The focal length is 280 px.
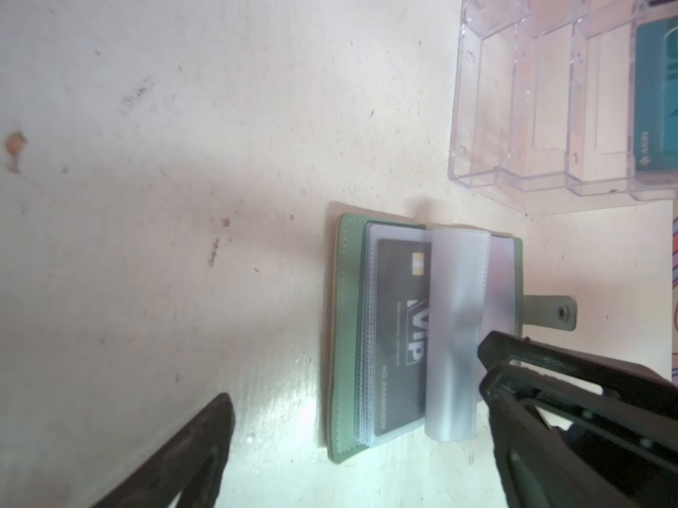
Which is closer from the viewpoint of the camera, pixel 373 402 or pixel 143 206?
pixel 143 206

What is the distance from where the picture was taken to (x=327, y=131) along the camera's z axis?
0.132 metres

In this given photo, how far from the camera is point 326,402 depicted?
0.435 feet

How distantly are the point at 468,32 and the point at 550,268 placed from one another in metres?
0.190

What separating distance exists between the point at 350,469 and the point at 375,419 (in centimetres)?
2.6

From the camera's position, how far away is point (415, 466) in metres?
0.159

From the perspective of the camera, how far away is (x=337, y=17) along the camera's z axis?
13.4cm

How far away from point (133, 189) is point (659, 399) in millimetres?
228

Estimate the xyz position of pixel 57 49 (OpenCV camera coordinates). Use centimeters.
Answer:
(-8.3, -5.7, 9.0)

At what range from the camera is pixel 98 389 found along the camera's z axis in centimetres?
9.6

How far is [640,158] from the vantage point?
0.508 ft

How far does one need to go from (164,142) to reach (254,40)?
0.053 meters

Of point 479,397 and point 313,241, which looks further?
point 479,397

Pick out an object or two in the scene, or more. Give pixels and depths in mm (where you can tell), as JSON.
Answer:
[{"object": "card holder", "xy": [347, 308], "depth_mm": 136}, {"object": "clear acrylic stand", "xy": [538, 110]}]

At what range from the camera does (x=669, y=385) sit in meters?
0.116

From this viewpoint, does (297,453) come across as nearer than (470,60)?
Yes

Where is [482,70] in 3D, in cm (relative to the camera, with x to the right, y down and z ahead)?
(10.1, -12.0, 18.9)

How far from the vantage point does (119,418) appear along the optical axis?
3.86 inches
